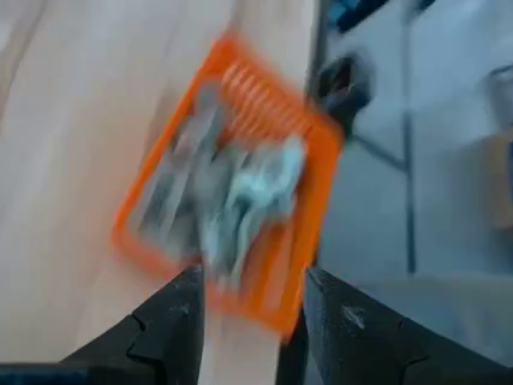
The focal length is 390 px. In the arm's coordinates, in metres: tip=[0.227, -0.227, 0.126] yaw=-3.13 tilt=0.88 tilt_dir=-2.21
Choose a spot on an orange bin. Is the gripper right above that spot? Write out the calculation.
Orange bin: pixel (273, 113)
Going straight down, the gripper lands at: (96, 316)
Gap right in the image ≈ 0.096 m
Gap up in the image ≈ 0.141 m
Image right, in the arm's axes = (cos(yaw), sin(yaw)) = (cos(-3.13), sin(-3.13)) = (-1.000, -0.012)
Image up, in the arm's axes = (-sin(yaw), cos(yaw)) = (0.012, -1.000)
Move = gap right × image right + gap up × image up = 0.096 × (-1.000, -0.012) + 0.141 × (0.012, -1.000) = (-0.094, -0.142) m
Goal = tip + move = (0.227, -0.227) + (-0.094, -0.142) = (0.133, -0.369) m
Length of the move = √((-0.094)² + (-0.142)²) = 0.170 m
Lined up (within 0.02 m)? 0.170 ≥ 0.02, so no
